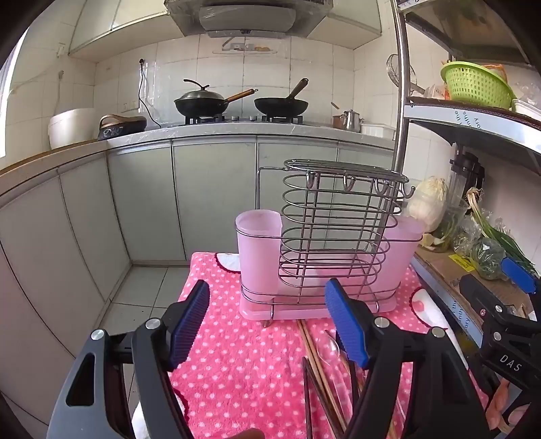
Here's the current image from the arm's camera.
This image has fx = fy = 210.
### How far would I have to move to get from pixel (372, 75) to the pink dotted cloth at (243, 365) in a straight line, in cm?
~163.4 centimeters

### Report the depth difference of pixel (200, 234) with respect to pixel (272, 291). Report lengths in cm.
~75.2 centimeters

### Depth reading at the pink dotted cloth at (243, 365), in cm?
~23.8 centimeters

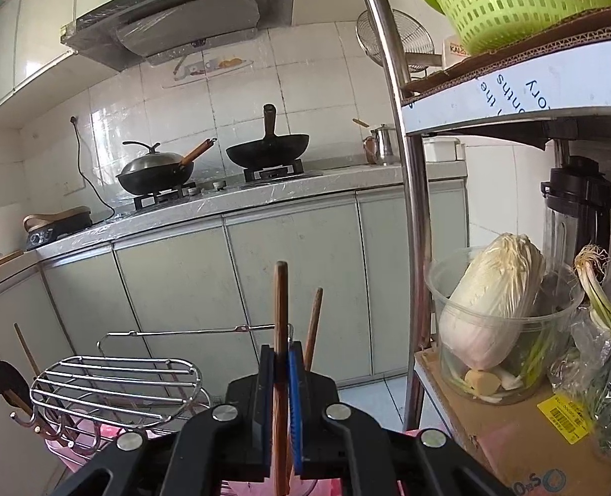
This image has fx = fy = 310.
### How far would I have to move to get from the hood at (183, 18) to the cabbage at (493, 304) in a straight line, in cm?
~138.1 centimeters

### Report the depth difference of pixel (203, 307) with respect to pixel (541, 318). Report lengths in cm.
~65.1 centimeters

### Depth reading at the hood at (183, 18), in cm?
~93.0 centimeters

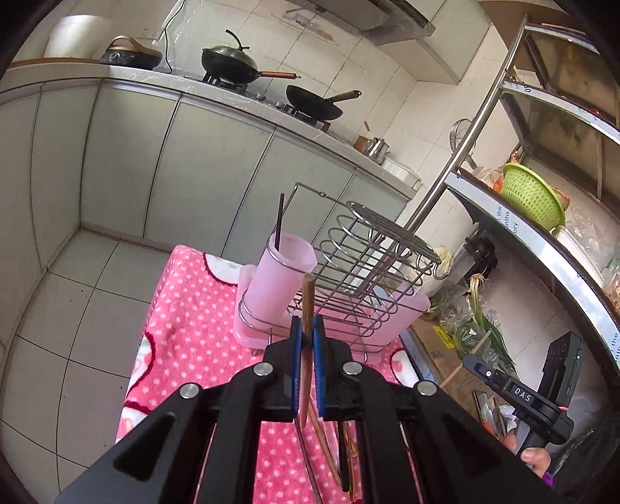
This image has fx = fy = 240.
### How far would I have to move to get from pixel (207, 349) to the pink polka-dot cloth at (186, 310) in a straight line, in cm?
~6.7 centimeters

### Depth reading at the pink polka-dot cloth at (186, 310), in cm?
~31.3 centimeters

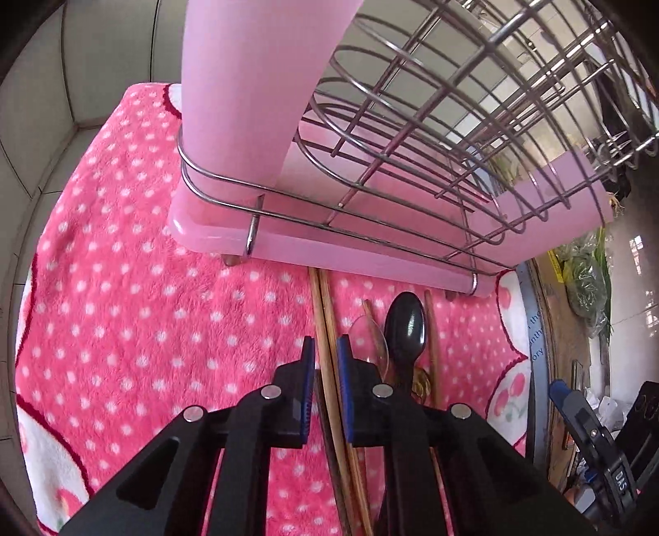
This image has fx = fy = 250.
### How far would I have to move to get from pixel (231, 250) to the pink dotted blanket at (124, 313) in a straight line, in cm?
~7.7 centimeters

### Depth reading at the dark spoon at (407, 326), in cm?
~17.3 centimeters

